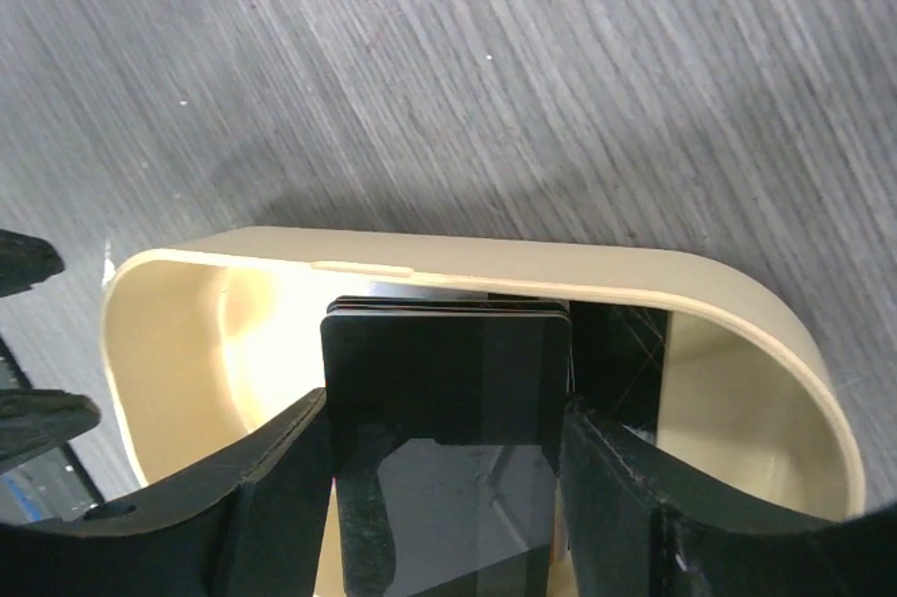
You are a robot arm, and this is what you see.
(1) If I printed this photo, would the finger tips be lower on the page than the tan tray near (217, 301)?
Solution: yes
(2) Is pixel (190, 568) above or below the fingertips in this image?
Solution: below
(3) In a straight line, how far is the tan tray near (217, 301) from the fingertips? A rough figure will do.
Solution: approx. 10 centimeters
